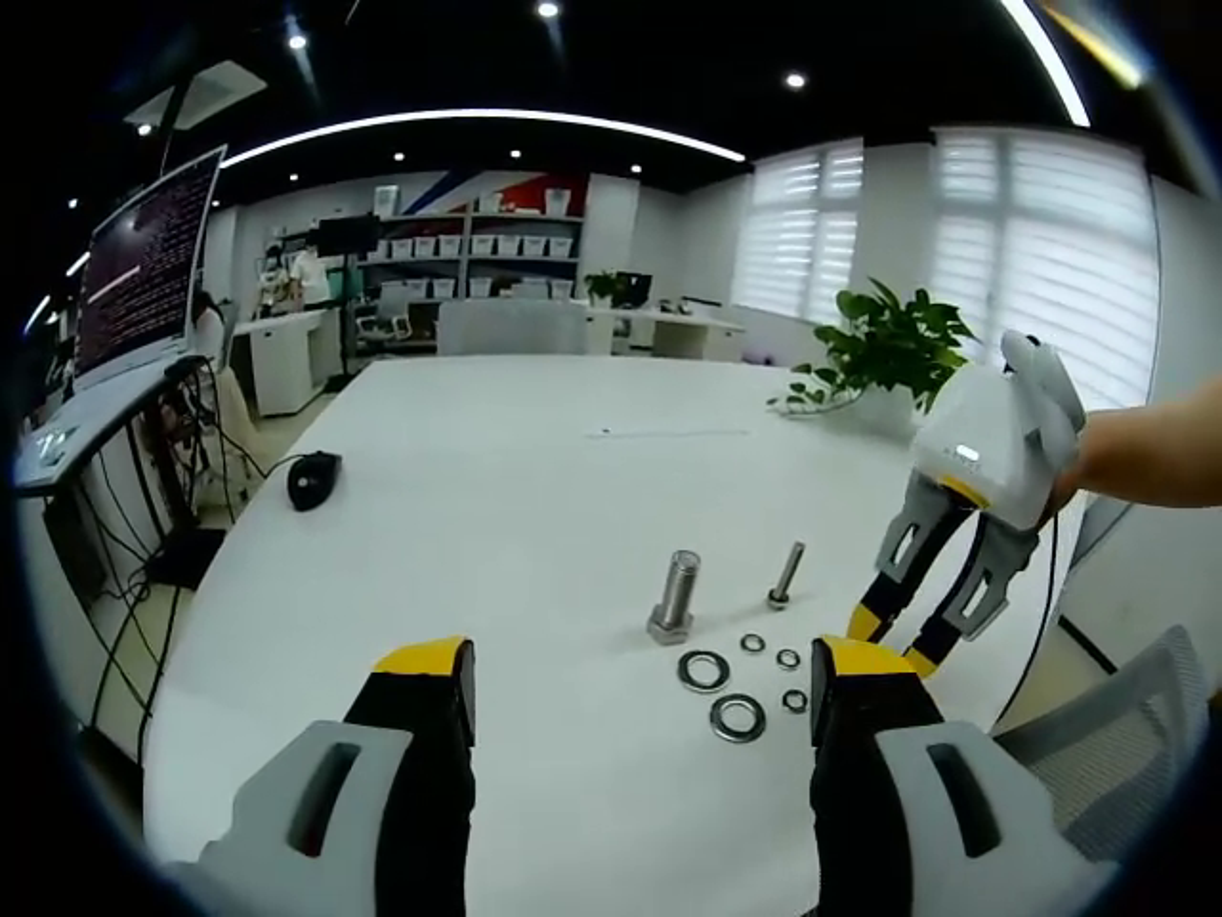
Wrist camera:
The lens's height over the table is 21.7 cm.
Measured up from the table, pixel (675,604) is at 3.3 cm.
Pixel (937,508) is 14.3 cm above the table.
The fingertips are 11.5 cm off the table.
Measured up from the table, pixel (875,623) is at 7.4 cm.
